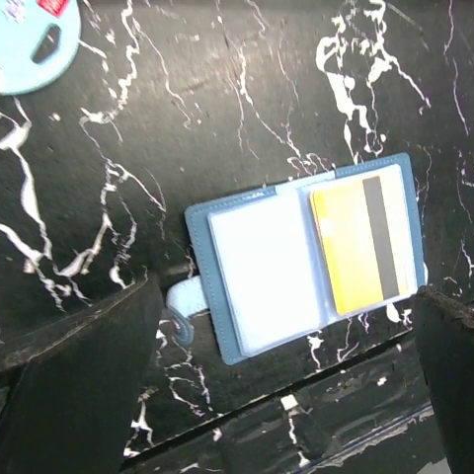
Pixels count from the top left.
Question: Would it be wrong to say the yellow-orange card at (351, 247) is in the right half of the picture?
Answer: no

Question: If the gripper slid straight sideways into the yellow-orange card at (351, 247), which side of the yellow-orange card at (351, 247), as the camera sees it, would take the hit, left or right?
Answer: left

